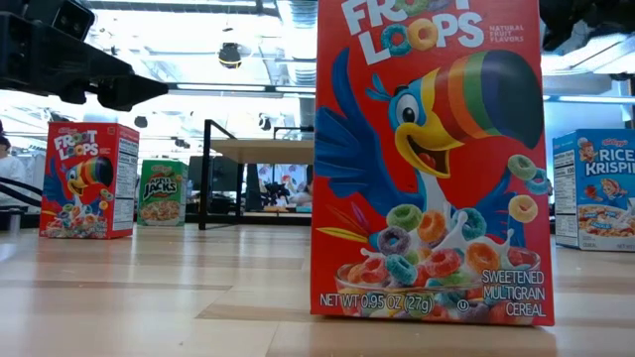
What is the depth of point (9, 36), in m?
0.275
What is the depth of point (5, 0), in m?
0.357
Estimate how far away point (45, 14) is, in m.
0.340
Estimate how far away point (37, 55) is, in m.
0.293
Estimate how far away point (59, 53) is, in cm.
31.4
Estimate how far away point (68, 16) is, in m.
0.359
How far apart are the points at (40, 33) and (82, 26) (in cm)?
10.3
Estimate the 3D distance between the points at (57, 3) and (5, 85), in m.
0.103
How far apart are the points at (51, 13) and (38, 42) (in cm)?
7.4
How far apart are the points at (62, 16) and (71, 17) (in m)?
0.013
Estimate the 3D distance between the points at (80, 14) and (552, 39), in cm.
60.9
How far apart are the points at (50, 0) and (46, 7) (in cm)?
0.8
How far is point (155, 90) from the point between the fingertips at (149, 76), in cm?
4.1
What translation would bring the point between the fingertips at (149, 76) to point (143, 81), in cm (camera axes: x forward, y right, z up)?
4.0, -2.8, 0.6
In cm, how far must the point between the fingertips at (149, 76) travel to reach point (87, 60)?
6.2
